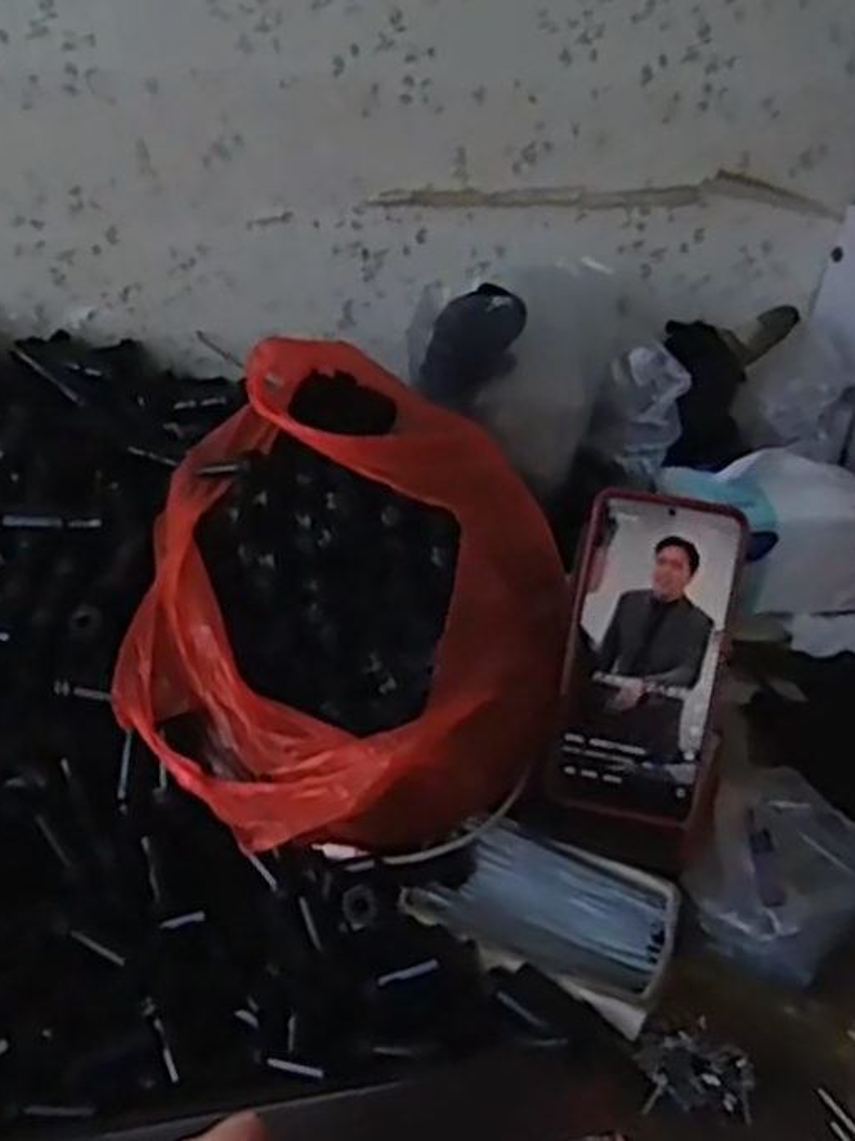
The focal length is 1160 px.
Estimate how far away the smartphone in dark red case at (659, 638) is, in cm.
59.6
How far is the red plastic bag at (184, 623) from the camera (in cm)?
63.2
